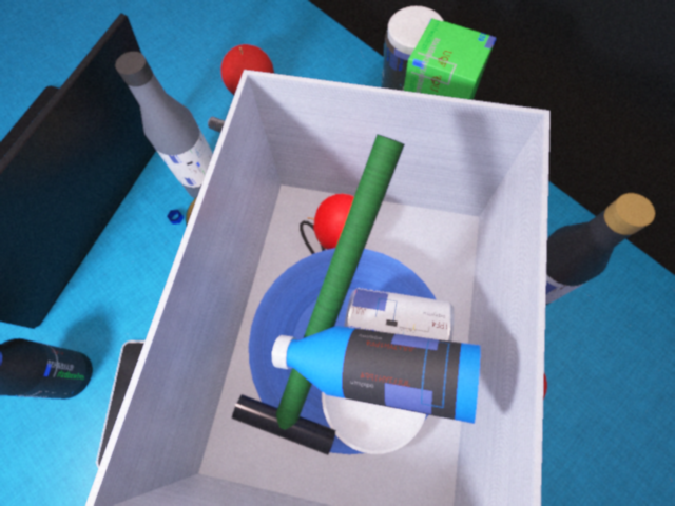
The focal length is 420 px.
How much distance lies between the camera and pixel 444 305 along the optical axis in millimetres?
438

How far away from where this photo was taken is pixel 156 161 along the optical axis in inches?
25.54

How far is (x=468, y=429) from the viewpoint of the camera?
458mm

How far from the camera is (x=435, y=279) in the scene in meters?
0.561

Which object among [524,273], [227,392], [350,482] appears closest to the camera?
[524,273]

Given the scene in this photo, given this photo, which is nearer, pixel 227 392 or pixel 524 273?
pixel 524 273

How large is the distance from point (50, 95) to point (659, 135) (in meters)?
0.951

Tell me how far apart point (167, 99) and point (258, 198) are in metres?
0.150

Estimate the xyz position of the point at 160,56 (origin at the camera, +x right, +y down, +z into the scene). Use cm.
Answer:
(-30.8, -34.3, 72.9)

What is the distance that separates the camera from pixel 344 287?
0.381 m

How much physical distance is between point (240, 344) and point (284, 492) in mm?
180

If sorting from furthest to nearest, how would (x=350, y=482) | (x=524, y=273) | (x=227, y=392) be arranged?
(x=227, y=392) → (x=350, y=482) → (x=524, y=273)

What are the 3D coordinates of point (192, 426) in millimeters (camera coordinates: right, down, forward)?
(-153, 183, 440)

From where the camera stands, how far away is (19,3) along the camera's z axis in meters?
0.789

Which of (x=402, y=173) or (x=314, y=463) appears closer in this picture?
(x=314, y=463)

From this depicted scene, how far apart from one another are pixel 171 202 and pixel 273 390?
320mm

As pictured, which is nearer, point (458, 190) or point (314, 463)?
point (314, 463)

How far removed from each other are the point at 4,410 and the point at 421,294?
21.25 inches

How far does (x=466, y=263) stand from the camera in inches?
22.39

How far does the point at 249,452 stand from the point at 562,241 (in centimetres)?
41.6

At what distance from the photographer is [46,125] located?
0.418m

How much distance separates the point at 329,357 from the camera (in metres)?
0.354

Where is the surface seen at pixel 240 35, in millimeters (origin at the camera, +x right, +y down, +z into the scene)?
(-171, -387, 741)
